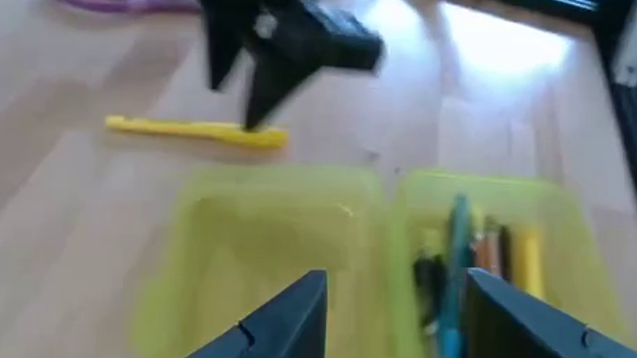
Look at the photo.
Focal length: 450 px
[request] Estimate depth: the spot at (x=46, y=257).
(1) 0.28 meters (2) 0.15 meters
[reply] (1) 0.28 meters
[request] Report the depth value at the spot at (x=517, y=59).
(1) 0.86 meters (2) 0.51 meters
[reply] (2) 0.51 meters
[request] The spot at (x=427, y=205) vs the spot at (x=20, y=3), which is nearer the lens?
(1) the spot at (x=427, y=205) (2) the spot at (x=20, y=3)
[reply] (1) the spot at (x=427, y=205)
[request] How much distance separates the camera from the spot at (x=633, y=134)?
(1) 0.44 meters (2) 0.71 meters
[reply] (1) 0.44 meters
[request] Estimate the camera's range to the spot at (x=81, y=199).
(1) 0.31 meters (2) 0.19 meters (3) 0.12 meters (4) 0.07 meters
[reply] (1) 0.31 meters
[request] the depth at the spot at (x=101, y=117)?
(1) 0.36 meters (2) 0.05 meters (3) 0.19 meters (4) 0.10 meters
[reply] (1) 0.36 meters
